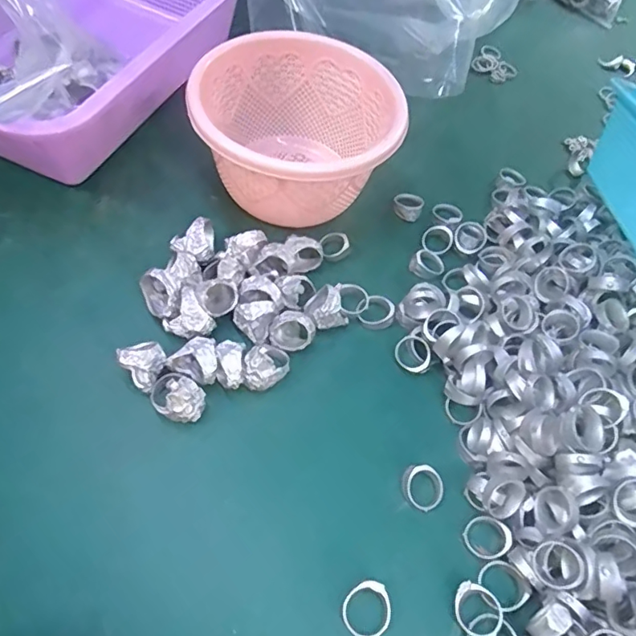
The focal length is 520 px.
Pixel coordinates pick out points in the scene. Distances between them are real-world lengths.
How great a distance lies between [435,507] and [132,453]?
0.600 ft

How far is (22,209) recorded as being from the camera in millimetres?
392

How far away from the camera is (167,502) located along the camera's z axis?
0.301m

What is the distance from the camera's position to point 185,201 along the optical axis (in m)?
0.412

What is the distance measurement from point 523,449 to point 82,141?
348 mm

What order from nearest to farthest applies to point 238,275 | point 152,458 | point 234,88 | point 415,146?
point 152,458, point 238,275, point 234,88, point 415,146

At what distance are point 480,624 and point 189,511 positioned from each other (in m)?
0.170

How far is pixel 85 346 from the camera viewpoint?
0.336 m

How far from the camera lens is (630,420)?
1.029 feet

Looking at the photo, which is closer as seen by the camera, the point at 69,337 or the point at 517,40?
the point at 69,337

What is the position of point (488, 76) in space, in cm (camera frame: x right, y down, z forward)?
(18.1, -25.5, 55.5)

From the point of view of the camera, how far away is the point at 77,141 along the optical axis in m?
0.355

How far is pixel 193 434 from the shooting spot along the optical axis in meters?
0.322

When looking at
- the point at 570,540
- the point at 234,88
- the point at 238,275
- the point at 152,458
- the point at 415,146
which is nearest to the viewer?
the point at 570,540

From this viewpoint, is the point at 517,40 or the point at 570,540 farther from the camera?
the point at 517,40

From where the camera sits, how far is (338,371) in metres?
0.354

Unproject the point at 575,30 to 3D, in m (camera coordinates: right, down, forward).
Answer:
(0.308, -0.345, 0.627)

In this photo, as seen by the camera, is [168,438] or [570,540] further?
[168,438]

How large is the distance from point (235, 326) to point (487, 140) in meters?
0.322

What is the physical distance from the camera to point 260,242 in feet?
1.232

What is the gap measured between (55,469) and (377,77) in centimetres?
34.3

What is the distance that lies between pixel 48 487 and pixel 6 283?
0.146 metres

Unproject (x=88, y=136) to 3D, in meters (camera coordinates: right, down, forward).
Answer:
(-0.158, -0.125, 0.360)
